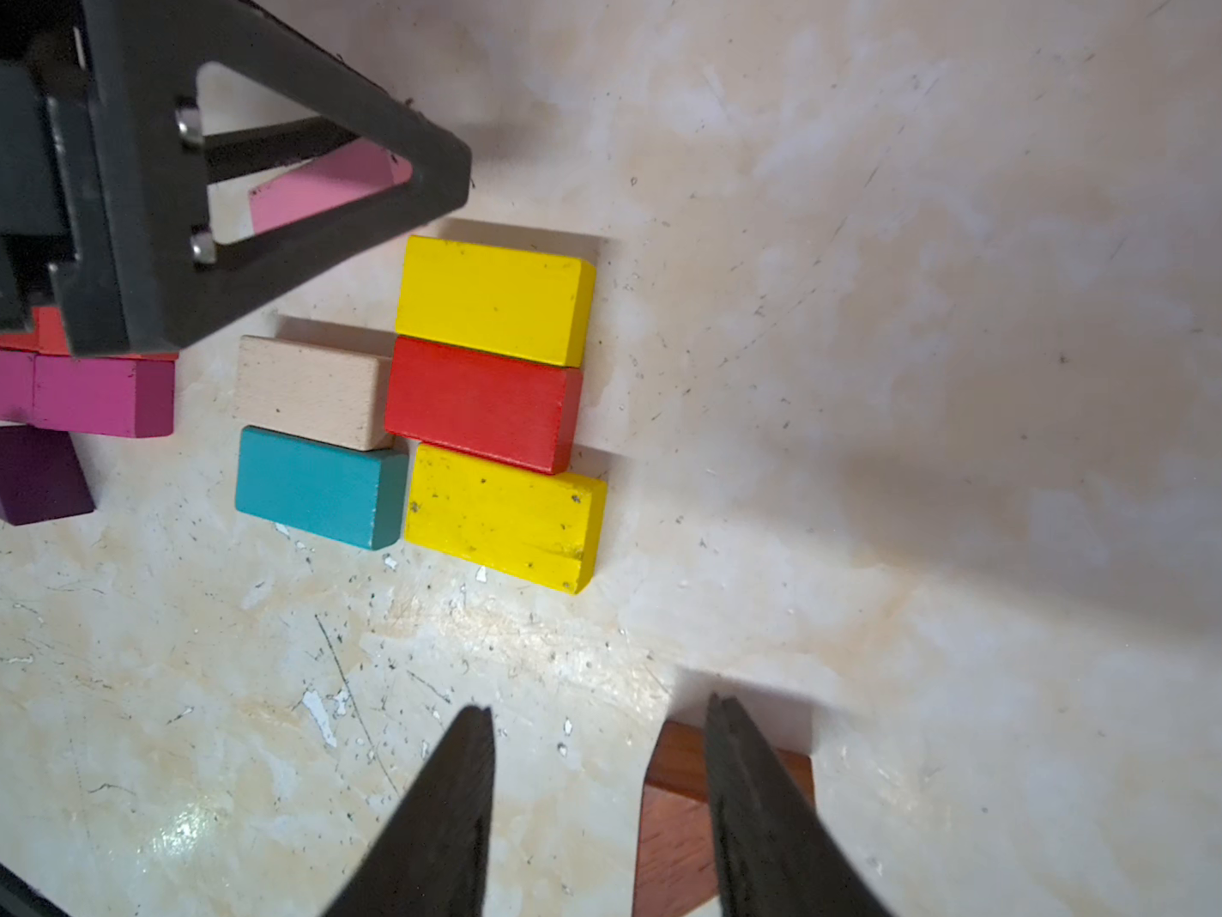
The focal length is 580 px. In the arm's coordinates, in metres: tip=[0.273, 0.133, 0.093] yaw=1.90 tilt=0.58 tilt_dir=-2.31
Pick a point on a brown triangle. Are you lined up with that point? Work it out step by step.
Brown triangle: pixel (670, 827)
Spot straight below the gripper: (685, 594)
Offset right in the image ≈ 0.002 m
Offset up in the image ≈ -0.048 m
Image right, in the arm's axes = (cos(yaw), sin(yaw)) = (cos(1.90), sin(1.90)) = (-0.323, 0.946)
Image up, in the arm's axes = (-sin(yaw), cos(yaw)) = (-0.946, -0.323)
Move = offset right * image right + offset up * image up = 0.002 * (-0.323, 0.946) + (-0.048) * (-0.946, -0.323) = (0.045, 0.017) m
New position = tip + move = (0.273, 0.133) + (0.045, 0.017) = (0.318, 0.150) m
Length of the move = sqrt(0.045^2 + 0.017^2) = 0.048 m
Lined up (within 0.02 m)? 0.048 >= 0.02, so no
